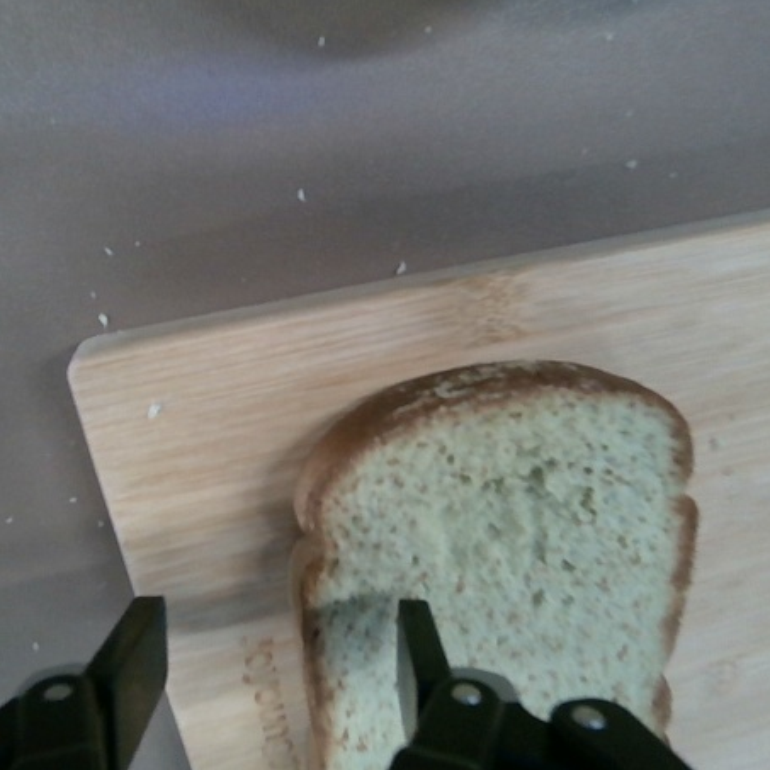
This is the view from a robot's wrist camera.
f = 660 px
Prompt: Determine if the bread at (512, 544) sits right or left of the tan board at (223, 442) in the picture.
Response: right

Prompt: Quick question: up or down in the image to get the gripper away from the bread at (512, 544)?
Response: down

